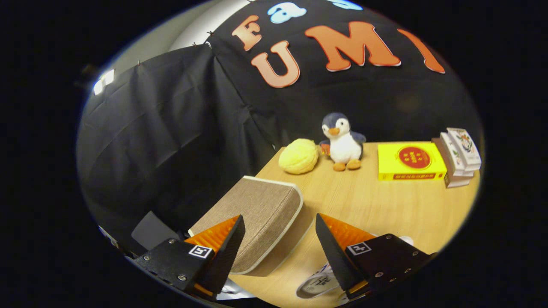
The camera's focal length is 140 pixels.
Depth of the tan woven fabric storage box at x=256, y=218 from the viewer?
24.6 centimetres.
Depth of the spot at x=335, y=69 from the viewer?
47.4 centimetres.
Depth of the spot at x=377, y=114 from the viewer?
50.2 centimetres.
Depth of the spot at x=178, y=80 from the viewer?
69.0 centimetres.
Depth of the spot at x=189, y=169 from the viewer?
83.0 centimetres.
Depth of the spot at x=281, y=244 from the viewer?
26.1 centimetres.
Guess how far the spot at x=329, y=69 is from the lens.
49.0 centimetres.
